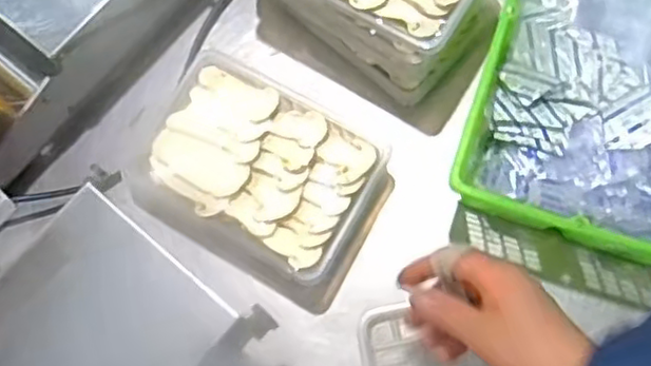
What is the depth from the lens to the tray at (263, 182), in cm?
63.4
